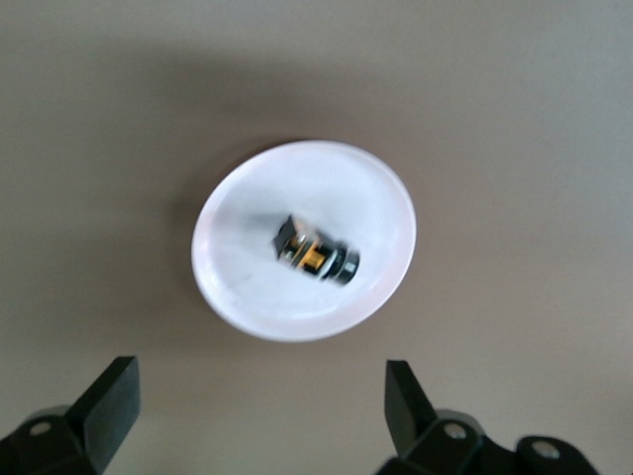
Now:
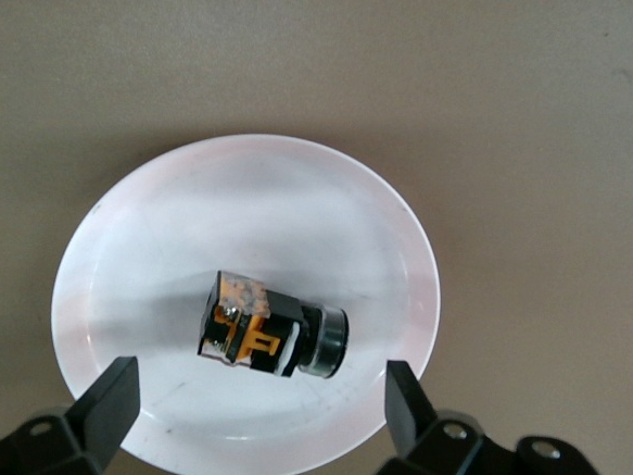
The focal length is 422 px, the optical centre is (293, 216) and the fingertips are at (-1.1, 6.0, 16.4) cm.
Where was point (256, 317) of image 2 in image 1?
[314, 245]
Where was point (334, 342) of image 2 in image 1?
[349, 269]
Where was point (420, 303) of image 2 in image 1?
[400, 256]
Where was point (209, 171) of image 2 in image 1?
[299, 158]
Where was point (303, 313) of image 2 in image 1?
[336, 249]
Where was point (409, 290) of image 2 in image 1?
[395, 248]
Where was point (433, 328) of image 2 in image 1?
[403, 273]
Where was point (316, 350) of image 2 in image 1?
[339, 271]
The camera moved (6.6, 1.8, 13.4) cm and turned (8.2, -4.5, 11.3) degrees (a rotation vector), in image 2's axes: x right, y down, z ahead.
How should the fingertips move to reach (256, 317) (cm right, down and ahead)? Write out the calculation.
Match in image 1: (314, 245)
Lens distortion: small
Corrected for the turn = (314, 245) rotated by (-8.2, 4.5, -11.3) degrees = (360, 299)
Parallax in x = 360 - 256 = 104 px
Pixels from centre = 360 - 293 = 67 px
Depth = (focal length * move right - pixels from centre * move ahead) / parallax = (422 * 6.6 - 67 * 13.4) / 104 = (2785.2 - 897.8) / 104 = 1887.4 / 104 = 18.1 cm
Right of the camera = (x - centre x) * depth / focal length = (256 - 293) * 18.1 / 422 = -1.6 cm
Down from the camera = (y - centre y) * depth / focal length = (317 - 216) * 18.1 / 422 = 4.3 cm
From the fingertips = (right, down, depth) - fingertips = (-1.6, 4.3, 18.1) - (-1.1, 6.0, 16.4) = (-0.5, -1.7, 1.7) cm
Between the fingers? no
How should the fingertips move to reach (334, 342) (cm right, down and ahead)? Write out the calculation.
Match in image 1: (349, 269)
Lens distortion: small
Corrected for the turn = (349, 269) rotated by (-8.2, 4.5, -11.3) degrees = (401, 317)
Parallax in x = 401 - 334 = 67 px
Pixels from centre = 401 - 293 = 108 px
Depth = (focal length * move right - pixels from centre * move ahead) / parallax = (422 * 6.6 - 108 * 13.4) / 67 = (2785.2 - 1447.2) / 67 = 1338 / 67 = 20.0 cm
Right of the camera = (x - centre x) * depth / focal length = (334 - 293) * 20.0 / 422 = 1.9 cm
Down from the camera = (y - centre y) * depth / focal length = (342 - 216) * 20.0 / 422 = 6.0 cm
From the fingertips = (right, down, depth) - fingertips = (1.9, 6.0, 20.0) - (-1.1, 6.0, 16.4) = (3.0, 0.0, 3.6) cm
Between the fingers? no
